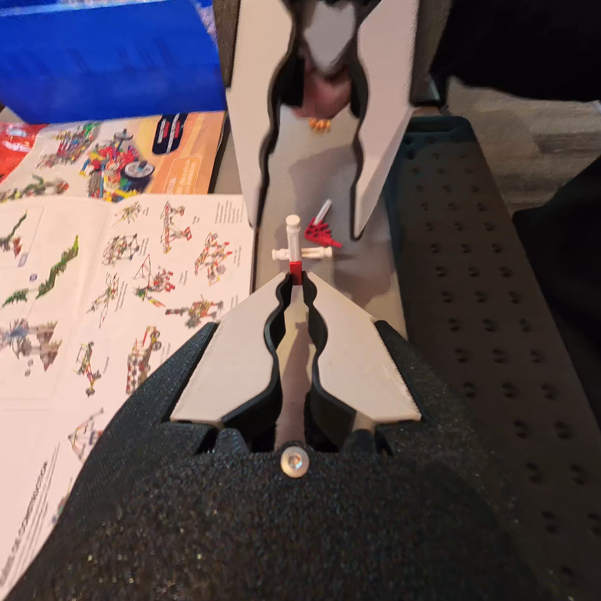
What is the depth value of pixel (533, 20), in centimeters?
19.3 cm

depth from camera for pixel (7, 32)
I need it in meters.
0.246 m

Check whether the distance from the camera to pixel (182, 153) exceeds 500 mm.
no

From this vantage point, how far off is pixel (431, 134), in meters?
0.257 m

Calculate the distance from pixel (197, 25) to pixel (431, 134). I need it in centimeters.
25.4 cm

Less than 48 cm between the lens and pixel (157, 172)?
yes

